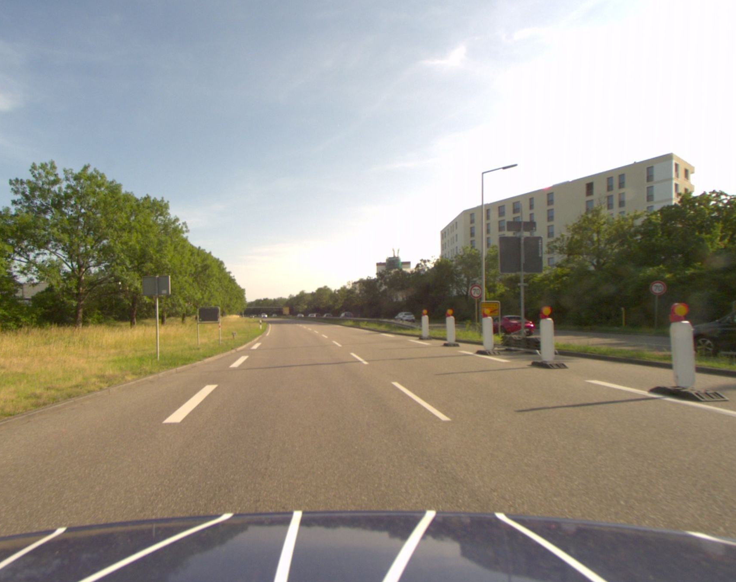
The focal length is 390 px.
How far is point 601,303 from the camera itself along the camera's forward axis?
99.8 ft

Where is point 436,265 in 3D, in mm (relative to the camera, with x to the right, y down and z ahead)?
(8423, -3163, 55159)

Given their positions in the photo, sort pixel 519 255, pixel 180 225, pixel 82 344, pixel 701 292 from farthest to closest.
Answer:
1. pixel 180 225
2. pixel 701 292
3. pixel 82 344
4. pixel 519 255

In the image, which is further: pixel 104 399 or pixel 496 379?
pixel 496 379

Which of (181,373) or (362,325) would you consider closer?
(181,373)

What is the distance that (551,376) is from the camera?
1006 cm

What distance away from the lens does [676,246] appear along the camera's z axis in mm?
30889

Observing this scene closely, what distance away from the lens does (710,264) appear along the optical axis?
29908mm

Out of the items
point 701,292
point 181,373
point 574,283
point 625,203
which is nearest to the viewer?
point 181,373

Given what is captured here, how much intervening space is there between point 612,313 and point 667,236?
635cm

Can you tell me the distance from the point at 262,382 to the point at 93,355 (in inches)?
402

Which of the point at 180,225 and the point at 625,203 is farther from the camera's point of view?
the point at 625,203

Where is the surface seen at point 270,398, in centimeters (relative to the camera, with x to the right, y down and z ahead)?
(-199, 213, 746)

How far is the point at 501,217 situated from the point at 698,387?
80.0 m

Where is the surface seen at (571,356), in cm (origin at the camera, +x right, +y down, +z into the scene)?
(582, 200, 1286)

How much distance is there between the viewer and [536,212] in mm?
79594

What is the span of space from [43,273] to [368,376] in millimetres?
19188

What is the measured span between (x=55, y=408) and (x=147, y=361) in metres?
5.78

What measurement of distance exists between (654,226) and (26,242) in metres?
40.6

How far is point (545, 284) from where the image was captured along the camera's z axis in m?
41.1

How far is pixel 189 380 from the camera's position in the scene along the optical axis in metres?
9.51

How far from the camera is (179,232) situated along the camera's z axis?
34.7m

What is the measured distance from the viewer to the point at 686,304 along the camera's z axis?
86.8 feet
